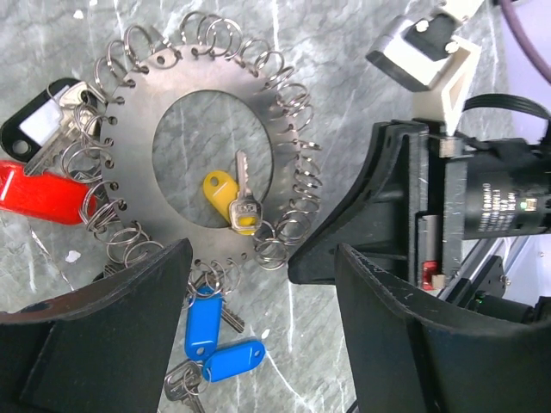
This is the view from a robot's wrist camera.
### If crop_x is updated from the blue key at [230, 361]'s center x to the red plastic key tag at [48, 197]'s center x, does the crop move toward the left or right?
left

### When pixel columns are numbered from the right, which object has the smaller column index, the red plastic key tag at [48, 197] or the blue key at [230, 361]?
the blue key

